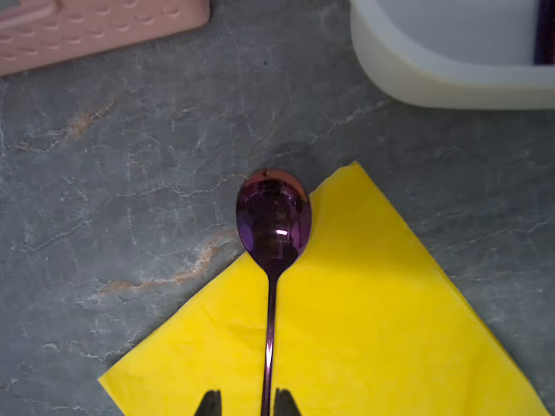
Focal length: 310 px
Q1. In the approach direction, what's the distance between the fingertips and the purple spoon @ (273, 218)? No need to be exact.
A1. 0.08 metres

Q2. Where does the purple spoon @ (273, 218) sit, left or right, with respect to the gripper?
A2. right

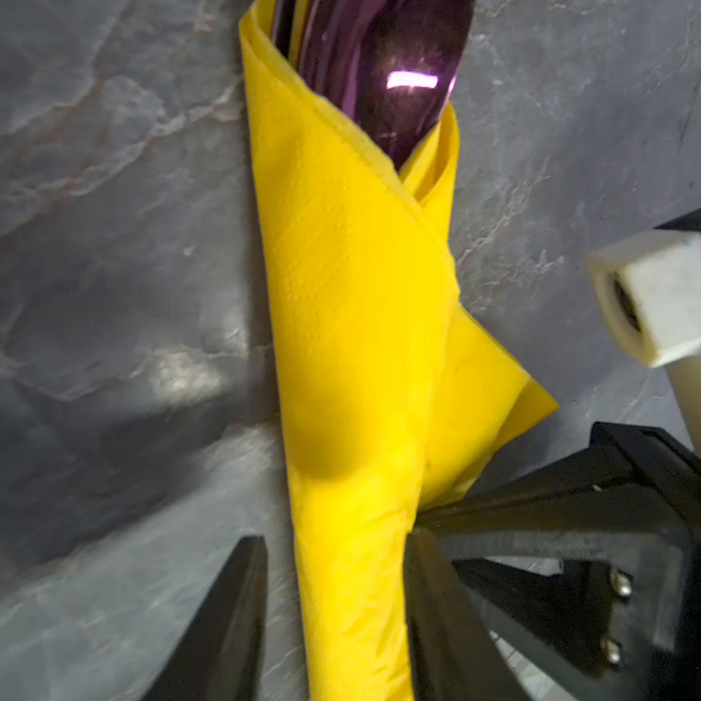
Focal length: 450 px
Q3. In the approach direction, what's the distance between the fingertips and the shiny purple utensils @ (393, 38)? No need to be exact.
A3. 0.04 metres

Q4. Where does the shiny purple utensils @ (393, 38) sit, left or right, with respect to the gripper?
A4. right

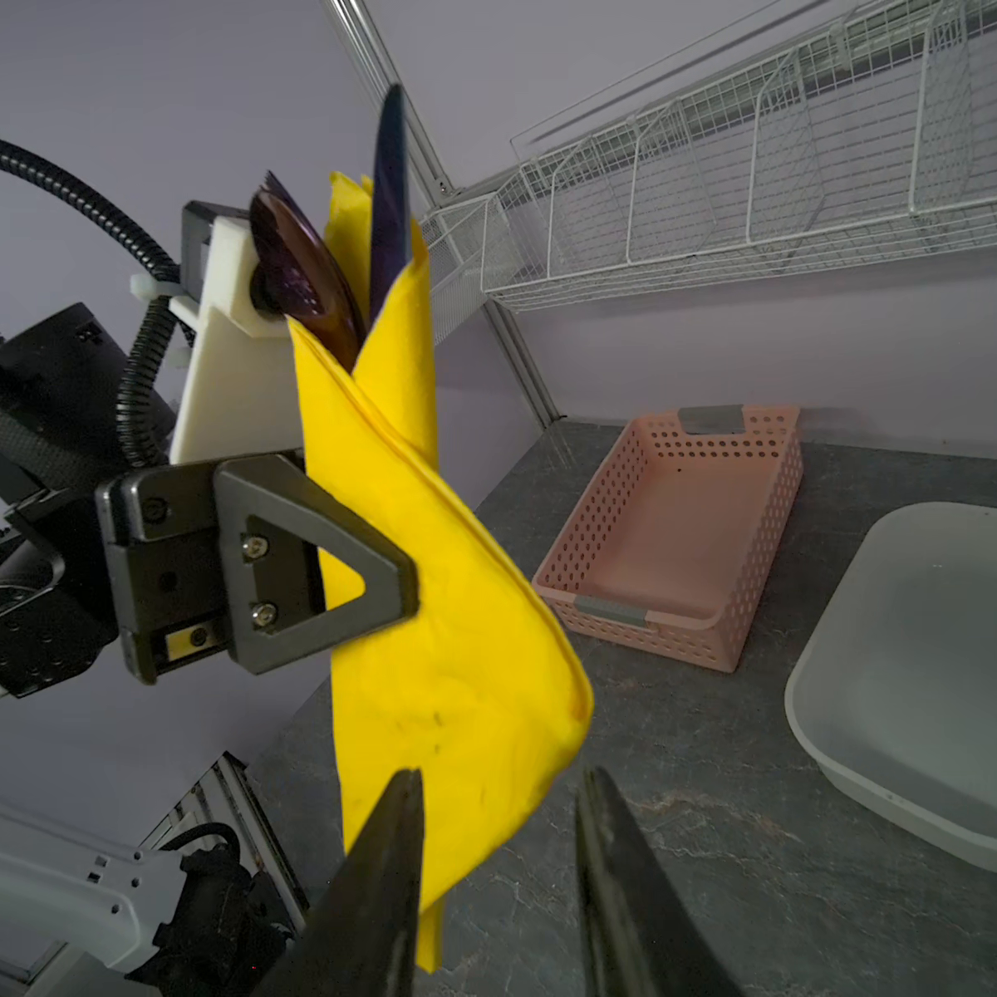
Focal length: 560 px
Q5. In the approach direction, what's the distance between the fingertips and the utensils @ (390, 198)? No need to be exact.
A5. 0.10 metres

Q6. Where does the utensils @ (390, 198) sit, left or right, with respect to the gripper?
A6. left

